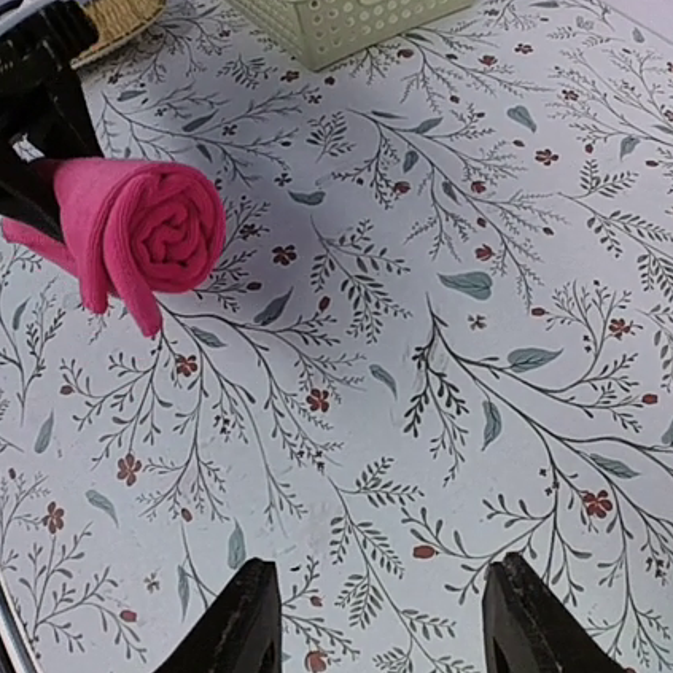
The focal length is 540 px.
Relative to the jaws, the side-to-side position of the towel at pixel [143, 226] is 0.10 meters to the left.
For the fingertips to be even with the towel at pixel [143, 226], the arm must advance 0.14 meters.
